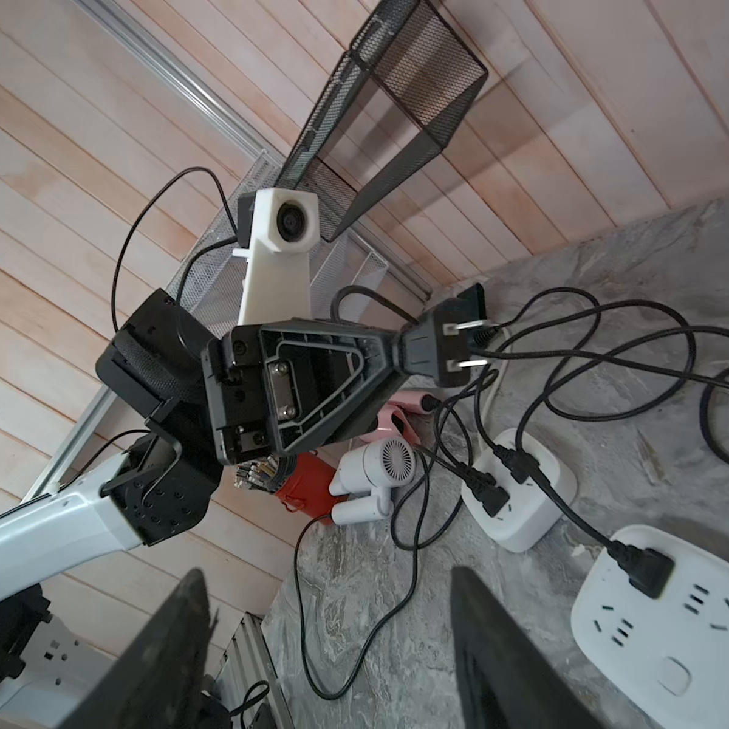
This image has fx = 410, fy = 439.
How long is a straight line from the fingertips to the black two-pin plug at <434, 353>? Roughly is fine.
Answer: Around 9 centimeters, I'd say.
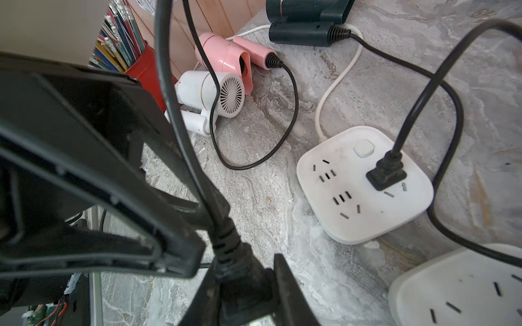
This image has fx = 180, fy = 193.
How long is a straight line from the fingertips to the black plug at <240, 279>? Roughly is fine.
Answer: Around 3 centimeters, I'd say.
